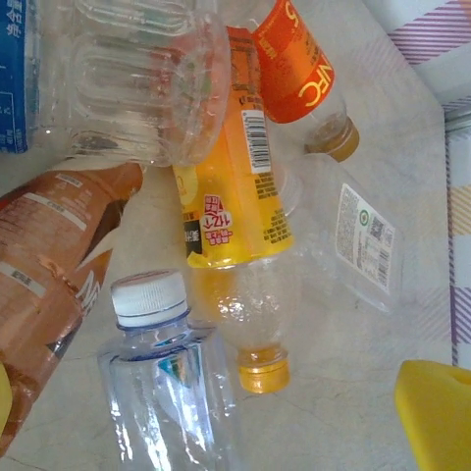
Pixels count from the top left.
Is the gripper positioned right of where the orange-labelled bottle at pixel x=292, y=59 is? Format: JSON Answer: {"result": false}
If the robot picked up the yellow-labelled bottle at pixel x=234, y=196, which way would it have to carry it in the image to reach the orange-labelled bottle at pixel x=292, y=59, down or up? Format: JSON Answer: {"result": "up"}
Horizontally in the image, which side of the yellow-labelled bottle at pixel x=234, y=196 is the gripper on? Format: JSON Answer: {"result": "left"}
